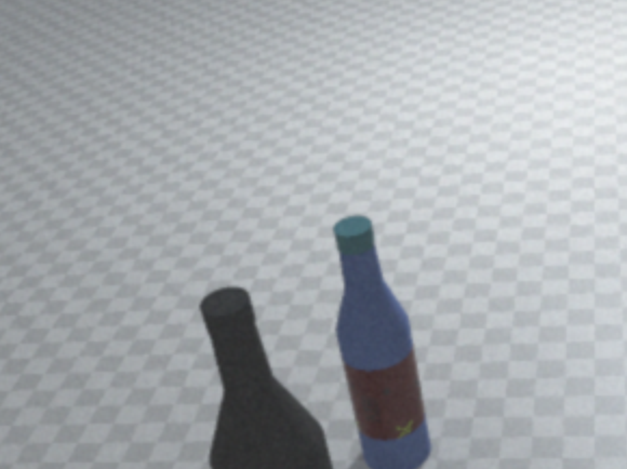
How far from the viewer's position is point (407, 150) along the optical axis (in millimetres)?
1439

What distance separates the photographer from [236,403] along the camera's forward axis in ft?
2.20

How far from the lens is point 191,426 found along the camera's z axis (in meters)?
1.04

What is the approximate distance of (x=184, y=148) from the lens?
156.9 cm

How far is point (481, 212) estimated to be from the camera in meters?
1.27

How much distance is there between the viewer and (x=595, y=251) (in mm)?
1157

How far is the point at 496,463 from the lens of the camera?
914mm

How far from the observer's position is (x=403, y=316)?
870 mm

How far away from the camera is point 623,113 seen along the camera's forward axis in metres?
1.42
